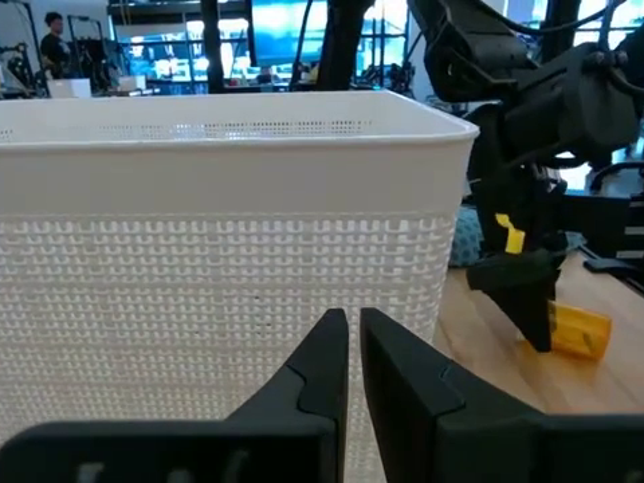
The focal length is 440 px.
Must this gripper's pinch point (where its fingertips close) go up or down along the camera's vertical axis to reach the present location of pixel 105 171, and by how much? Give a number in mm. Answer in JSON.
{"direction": "up", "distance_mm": 42}

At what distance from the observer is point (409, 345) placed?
83 millimetres

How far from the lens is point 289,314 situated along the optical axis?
155 millimetres

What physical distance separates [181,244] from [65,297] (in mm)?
49

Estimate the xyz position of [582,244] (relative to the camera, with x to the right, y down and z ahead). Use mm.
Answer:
(361, 5, 609)

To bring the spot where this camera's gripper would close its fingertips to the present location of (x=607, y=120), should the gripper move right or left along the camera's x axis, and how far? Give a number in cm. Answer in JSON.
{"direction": "right", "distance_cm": 18.8}

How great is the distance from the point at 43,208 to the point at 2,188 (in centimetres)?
1.3

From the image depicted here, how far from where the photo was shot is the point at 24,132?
0.40 meters

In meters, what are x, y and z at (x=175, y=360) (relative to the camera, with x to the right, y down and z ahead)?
(-0.056, 0.045, 0.163)

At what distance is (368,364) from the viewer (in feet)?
0.31

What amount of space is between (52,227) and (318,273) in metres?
0.09

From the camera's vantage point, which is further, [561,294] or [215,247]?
[561,294]

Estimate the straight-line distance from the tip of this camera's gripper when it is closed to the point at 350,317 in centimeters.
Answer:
4.7

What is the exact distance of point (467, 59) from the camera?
35.6cm

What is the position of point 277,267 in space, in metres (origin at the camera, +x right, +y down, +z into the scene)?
(-0.015, 0.009, 0.147)

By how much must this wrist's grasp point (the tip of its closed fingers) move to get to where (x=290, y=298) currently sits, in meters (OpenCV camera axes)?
(-0.018, 0.000, 0.043)

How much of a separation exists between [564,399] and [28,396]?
1.147 feet

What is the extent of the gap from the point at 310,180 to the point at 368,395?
65 millimetres

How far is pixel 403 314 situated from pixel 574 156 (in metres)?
0.24

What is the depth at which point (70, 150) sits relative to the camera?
0.13 metres

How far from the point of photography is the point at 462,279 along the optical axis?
0.53 meters

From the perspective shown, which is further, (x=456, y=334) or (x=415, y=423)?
(x=456, y=334)

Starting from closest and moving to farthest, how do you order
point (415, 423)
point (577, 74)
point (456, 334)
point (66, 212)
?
point (415, 423) → point (66, 212) → point (577, 74) → point (456, 334)

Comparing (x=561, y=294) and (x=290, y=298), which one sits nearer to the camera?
(x=290, y=298)

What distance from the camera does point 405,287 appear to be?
0.15m

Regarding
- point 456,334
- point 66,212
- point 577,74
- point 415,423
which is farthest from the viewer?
point 456,334

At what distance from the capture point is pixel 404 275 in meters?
0.15
